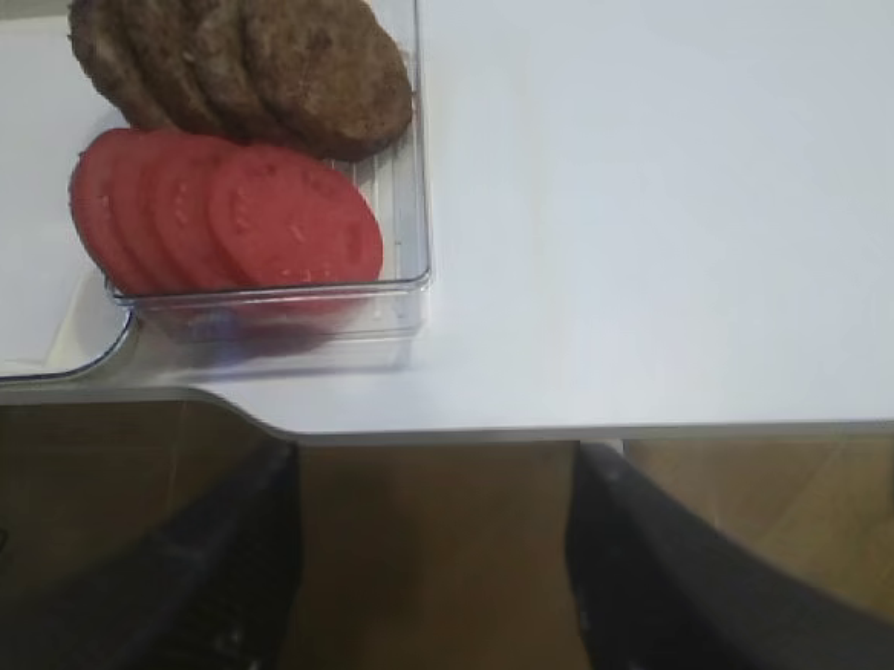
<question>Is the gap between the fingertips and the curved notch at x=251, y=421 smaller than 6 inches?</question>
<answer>No.</answer>
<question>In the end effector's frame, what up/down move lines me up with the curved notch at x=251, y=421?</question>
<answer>Down by 3.6 inches.</answer>
